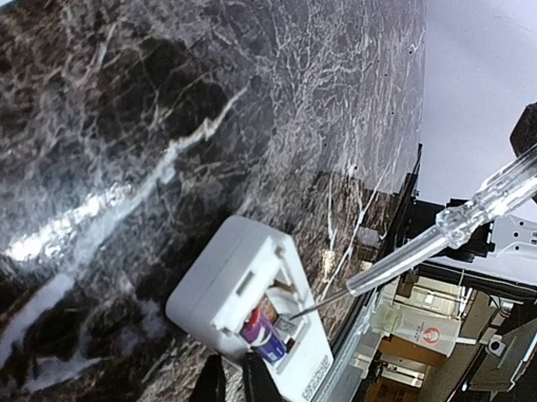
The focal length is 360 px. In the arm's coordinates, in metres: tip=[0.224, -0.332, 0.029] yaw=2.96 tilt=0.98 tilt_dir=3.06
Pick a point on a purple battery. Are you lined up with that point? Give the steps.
Purple battery: pixel (264, 330)
Spot straight below the gripper: (187, 343)
Error right in the image ≈ 0.010 m
Error up in the image ≈ 0.009 m
Image right, in the arm's axes = (cos(yaw), sin(yaw)) = (cos(2.96), sin(2.96)) = (-0.984, 0.181)
Image up, in the arm's axes = (-sin(yaw), cos(yaw)) = (-0.181, -0.984)
Move = error right × image right + error up × image up = 0.010 × (-0.984, 0.181) + 0.009 × (-0.181, -0.984) = (-0.011, -0.007) m
Goal = tip + move = (0.224, -0.332) + (-0.011, -0.007) = (0.213, -0.339) m
Distance to move = √((-0.011)² + (-0.007)²) = 0.013 m
Lined up (within 0.02 m)? 0.013 < 0.02, so yes
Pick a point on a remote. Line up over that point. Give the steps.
Remote: pixel (225, 273)
Spot straight below the gripper: (187, 343)
Error right in the image ≈ 0.003 m
Error up in the image ≈ 0.030 m
Image right, in the arm's axes = (cos(yaw), sin(yaw)) = (cos(2.96), sin(2.96)) = (-0.984, 0.181)
Image up, in the arm's axes = (-sin(yaw), cos(yaw)) = (-0.181, -0.984)
Move = error right × image right + error up × image up = 0.003 × (-0.984, 0.181) + 0.030 × (-0.181, -0.984) = (-0.008, -0.029) m
Goal = tip + move = (0.224, -0.332) + (-0.008, -0.029) = (0.216, -0.361) m
Distance to move = √((-0.008)² + (-0.029)²) = 0.030 m
Lined up already (within 0.02 m)? 0.030 ≥ 0.02, so no
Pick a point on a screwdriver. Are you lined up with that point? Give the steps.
Screwdriver: pixel (457, 223)
Spot straight below the gripper: (187, 343)
Error right in the image ≈ 0.055 m
Error up in the image ≈ 0.034 m
Image right, in the arm's axes = (cos(yaw), sin(yaw)) = (cos(2.96), sin(2.96)) = (-0.984, 0.181)
Image up, in the arm's axes = (-sin(yaw), cos(yaw)) = (-0.181, -0.984)
Move = error right × image right + error up × image up = 0.055 × (-0.984, 0.181) + 0.034 × (-0.181, -0.984) = (-0.060, -0.024) m
Goal = tip + move = (0.224, -0.332) + (-0.060, -0.024) = (0.164, -0.356) m
Distance to move = √((-0.060)² + (-0.024)²) = 0.065 m
Lined up (within 0.02 m)? 0.065 ≥ 0.02, so no
